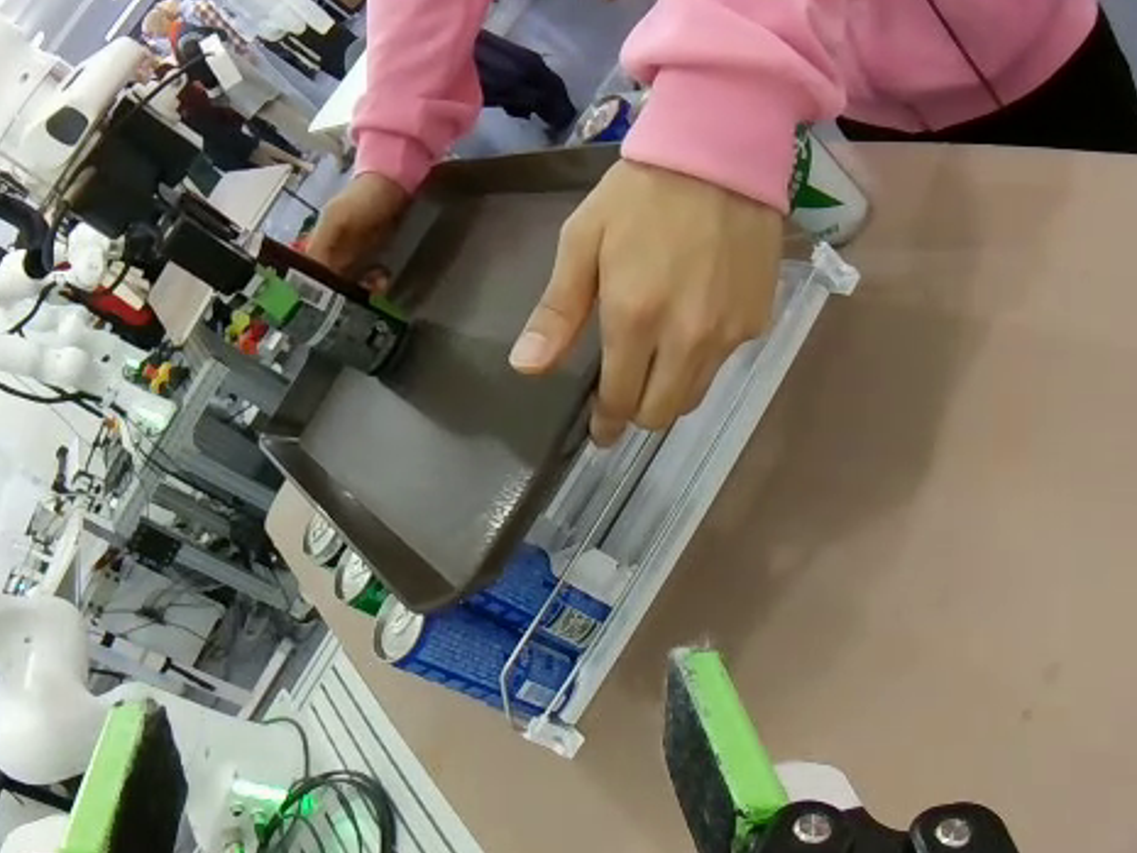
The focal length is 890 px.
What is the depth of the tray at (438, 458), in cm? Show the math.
Physical size ≈ 31.5 cm
Opposite edges: (352, 547), (615, 149)
Size in pixels = √((615 − 352)² + (547 − 149)²) = 477 px
Distance = focal length × physical size ÷ size in pixels = 890 × 31.5 ÷ 477 = 58.8 cm
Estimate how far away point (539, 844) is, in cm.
54.4
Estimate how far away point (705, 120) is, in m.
0.379
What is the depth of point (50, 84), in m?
0.479
